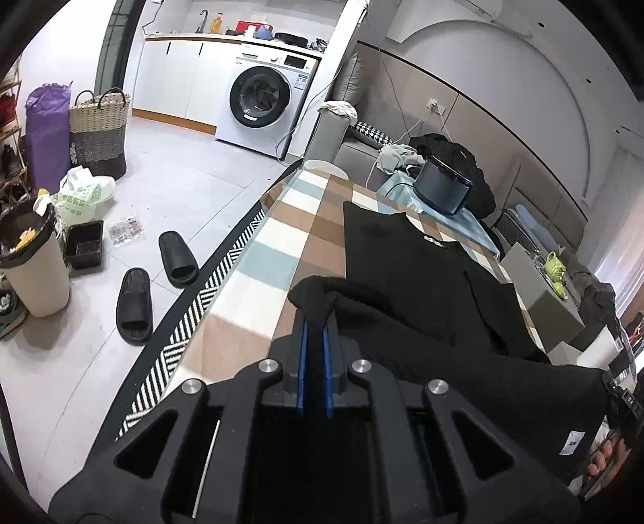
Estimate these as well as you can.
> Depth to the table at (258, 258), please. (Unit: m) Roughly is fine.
0.33
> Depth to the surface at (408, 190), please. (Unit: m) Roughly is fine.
1.24
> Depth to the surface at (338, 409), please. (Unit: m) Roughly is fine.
0.06
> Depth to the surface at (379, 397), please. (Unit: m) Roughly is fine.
0.06
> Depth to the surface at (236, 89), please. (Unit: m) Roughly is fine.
1.66
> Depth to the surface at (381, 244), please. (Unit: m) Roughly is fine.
0.43
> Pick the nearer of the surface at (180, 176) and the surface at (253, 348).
surface at (253, 348)
